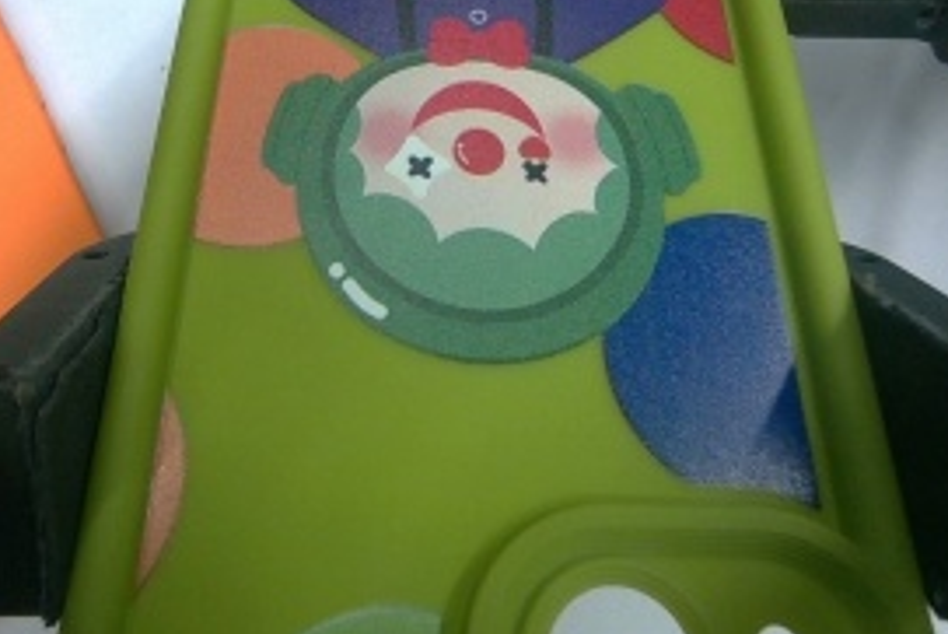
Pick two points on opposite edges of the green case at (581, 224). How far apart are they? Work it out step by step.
True size ≈ 6.8 cm
Edges: (141, 224), (830, 224)
Size in the image = 830 - 141 = 689 px
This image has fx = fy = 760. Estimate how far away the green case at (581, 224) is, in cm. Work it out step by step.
Distance = focal length * true size / size in the image = 760 * 6.8 / 689 = 7.5 cm
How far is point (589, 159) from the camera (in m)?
0.079
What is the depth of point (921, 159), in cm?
21.5
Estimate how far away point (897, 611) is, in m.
0.061
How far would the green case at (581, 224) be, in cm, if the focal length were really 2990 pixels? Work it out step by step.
Distance = focal length * true size / size in the image = 2990 * 6.8 / 689 = 29.5 cm
